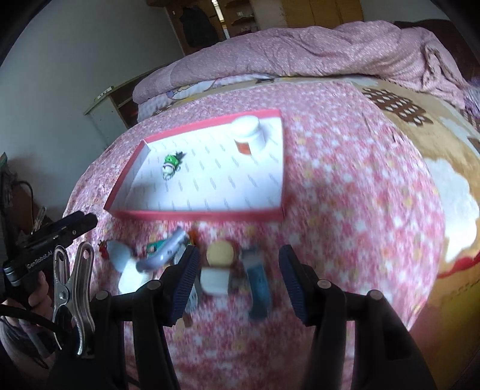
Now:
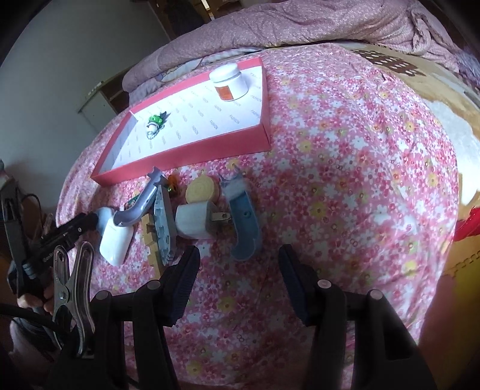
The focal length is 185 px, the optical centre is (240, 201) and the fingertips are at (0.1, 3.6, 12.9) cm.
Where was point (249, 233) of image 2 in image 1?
[261, 298]
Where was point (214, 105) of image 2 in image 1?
[231, 156]
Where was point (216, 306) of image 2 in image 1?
[231, 347]
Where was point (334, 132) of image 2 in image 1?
[341, 212]
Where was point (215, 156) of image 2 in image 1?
[234, 221]
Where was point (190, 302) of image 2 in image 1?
[209, 342]
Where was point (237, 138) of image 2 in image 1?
[257, 214]
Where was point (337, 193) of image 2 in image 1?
[334, 269]
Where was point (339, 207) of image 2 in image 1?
[334, 280]
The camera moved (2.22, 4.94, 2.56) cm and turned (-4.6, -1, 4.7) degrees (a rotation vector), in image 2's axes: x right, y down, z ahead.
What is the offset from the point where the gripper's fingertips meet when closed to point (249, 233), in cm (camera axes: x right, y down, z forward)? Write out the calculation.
Match in image 1: (261, 298)
Lens distortion: too large to triangulate
Estimated depth ≈ 12.4 cm
Right of the camera = (x - centre x) · depth / focal length = (249 - 240) · 12.4 / 185 = 0.6 cm
Down from the camera = (y - centre y) · depth / focal length = (233 - 201) · 12.4 / 185 = 2.1 cm
From the fingertips = (right, down, depth) - fingertips = (0.6, 2.1, 12.4) - (0.1, 3.6, 12.9) = (0.5, -1.5, -0.5) cm
Would the fingertips close on that exact spot? maybe
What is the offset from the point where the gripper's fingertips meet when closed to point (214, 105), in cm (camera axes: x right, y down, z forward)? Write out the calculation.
Match in image 1: (231, 156)
Lens distortion: too large to triangulate
Estimated depth ≈ 23.1 cm
Right of the camera ≈ -3.7 cm
Down from the camera ≈ -13.5 cm
From the fingertips = (right, down, depth) - fingertips = (-3.7, -13.5, 23.1) - (0.1, 3.6, 12.9) = (-3.8, -17.1, 10.2) cm
Would the fingertips close on that exact spot? no
